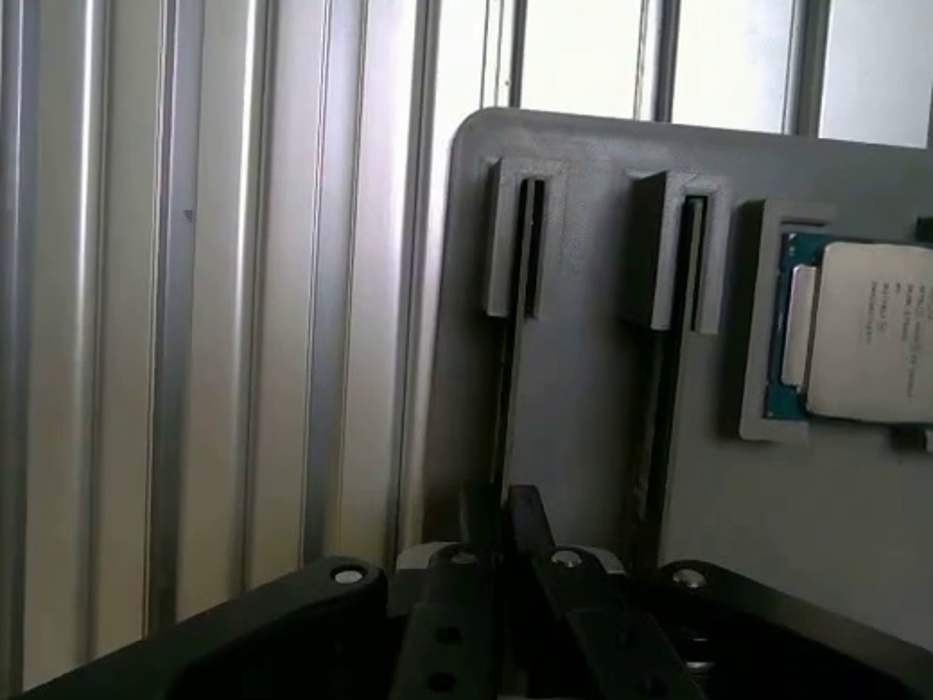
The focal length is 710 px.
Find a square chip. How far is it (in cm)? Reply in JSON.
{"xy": [880, 323], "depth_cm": 16.4}
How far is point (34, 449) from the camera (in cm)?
17.8
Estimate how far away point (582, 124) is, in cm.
17.4
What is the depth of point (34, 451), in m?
0.178
